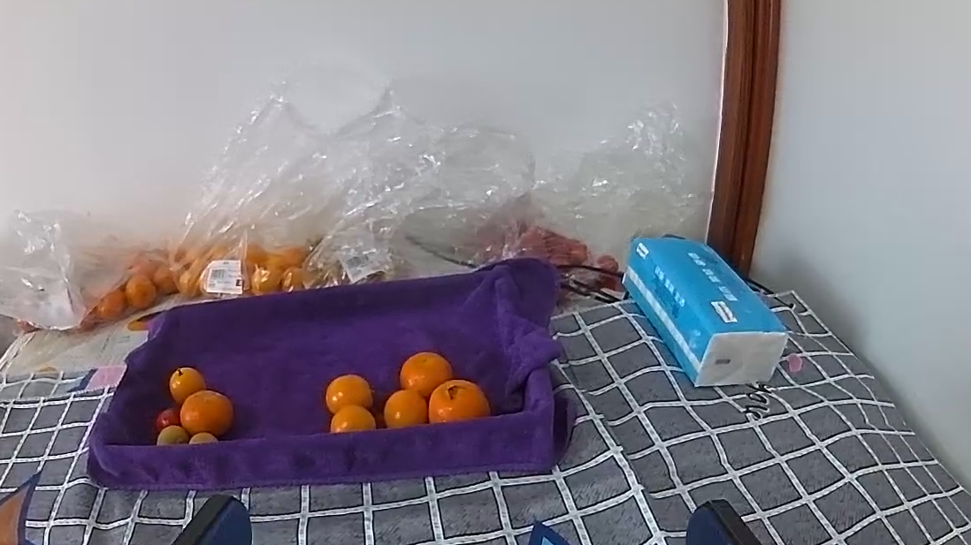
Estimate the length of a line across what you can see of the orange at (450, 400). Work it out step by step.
Real size ≈ 3.8 cm
Edge pixels: (429, 402), (485, 397)
Size in pixels = √((485 - 429)² + (402 - 397)²) = 56 px
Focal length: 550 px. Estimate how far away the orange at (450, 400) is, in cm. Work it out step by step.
Distance from the camera = focal length × real size / size in pixels = 550 × 3.8 / 56 = 37.3 cm
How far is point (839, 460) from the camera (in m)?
0.326
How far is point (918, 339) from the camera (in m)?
0.397
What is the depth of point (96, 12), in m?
0.445
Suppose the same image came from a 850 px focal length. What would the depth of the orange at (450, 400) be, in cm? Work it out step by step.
Distance from the camera = focal length × real size / size in pixels = 850 × 3.8 / 56 = 57.7 cm
